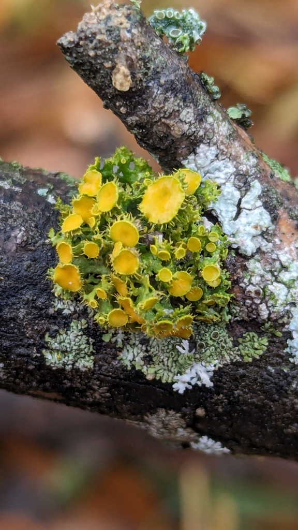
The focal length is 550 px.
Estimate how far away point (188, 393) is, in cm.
7.8
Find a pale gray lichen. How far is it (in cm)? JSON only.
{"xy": [231, 201], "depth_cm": 7.4}
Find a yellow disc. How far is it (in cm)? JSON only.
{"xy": [162, 200], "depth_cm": 6.7}
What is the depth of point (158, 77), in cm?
6.8
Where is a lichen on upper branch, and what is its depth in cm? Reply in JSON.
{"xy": [178, 28], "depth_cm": 7.2}
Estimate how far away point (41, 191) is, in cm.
7.9
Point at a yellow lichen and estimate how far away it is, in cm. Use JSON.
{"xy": [141, 248], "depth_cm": 6.8}
